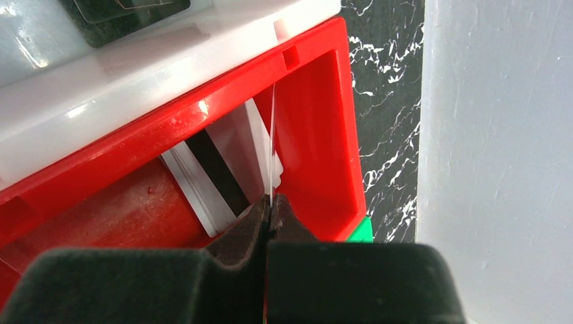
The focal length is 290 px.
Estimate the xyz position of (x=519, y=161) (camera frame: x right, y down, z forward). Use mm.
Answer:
(297, -4, 371)

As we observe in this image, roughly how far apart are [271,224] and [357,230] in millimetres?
99

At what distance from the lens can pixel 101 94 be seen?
0.07m

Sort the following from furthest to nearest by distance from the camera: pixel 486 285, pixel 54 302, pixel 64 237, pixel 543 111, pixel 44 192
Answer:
pixel 486 285, pixel 543 111, pixel 64 237, pixel 44 192, pixel 54 302

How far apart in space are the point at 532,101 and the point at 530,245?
223 millimetres

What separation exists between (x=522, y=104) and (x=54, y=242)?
1.454 feet

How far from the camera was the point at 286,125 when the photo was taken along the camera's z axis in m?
0.18

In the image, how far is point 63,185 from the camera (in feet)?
0.22

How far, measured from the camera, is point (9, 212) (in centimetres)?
6.2

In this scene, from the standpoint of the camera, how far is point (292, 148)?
185 millimetres

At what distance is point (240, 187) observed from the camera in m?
0.19

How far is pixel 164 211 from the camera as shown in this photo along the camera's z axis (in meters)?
0.17

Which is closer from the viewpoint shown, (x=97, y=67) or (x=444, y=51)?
(x=97, y=67)

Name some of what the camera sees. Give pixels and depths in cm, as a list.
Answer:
- red bin (317, 135): 16.1 cm

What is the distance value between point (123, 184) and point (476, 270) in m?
0.58

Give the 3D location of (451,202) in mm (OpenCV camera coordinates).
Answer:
(269, 62, 478)

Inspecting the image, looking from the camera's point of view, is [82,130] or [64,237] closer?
[82,130]

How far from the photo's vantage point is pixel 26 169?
6.3 centimetres
